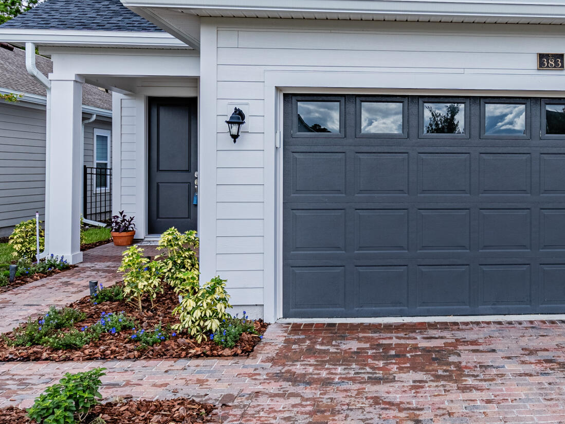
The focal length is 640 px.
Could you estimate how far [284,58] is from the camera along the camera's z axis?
21.3 feet

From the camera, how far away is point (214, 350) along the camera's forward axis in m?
5.95

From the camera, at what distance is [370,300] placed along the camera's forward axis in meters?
6.71

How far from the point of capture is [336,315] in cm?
677

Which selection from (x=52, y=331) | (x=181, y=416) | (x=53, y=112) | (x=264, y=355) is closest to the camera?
(x=181, y=416)

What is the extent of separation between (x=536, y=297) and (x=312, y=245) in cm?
243

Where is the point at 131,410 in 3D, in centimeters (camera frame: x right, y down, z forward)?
(-91, 127, 467)

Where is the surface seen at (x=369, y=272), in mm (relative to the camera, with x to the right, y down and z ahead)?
(945, 624, 6688)

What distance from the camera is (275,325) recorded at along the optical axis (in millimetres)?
6652

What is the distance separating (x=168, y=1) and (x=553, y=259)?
4.59 metres

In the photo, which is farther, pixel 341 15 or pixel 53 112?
pixel 53 112

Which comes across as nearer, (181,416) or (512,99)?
(181,416)

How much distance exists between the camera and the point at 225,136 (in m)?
6.62

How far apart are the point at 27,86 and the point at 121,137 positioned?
2293 mm

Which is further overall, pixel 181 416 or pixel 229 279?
pixel 229 279

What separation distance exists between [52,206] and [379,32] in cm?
647

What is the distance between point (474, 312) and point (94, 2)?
8347 millimetres

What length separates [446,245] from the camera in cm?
652

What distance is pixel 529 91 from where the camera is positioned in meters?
6.15

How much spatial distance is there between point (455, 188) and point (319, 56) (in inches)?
76.5

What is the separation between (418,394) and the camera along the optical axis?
458 cm

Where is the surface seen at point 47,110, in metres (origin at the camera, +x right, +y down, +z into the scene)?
(-3.79, -1.79, 12.12)

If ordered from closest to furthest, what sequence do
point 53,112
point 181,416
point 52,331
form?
point 181,416, point 52,331, point 53,112
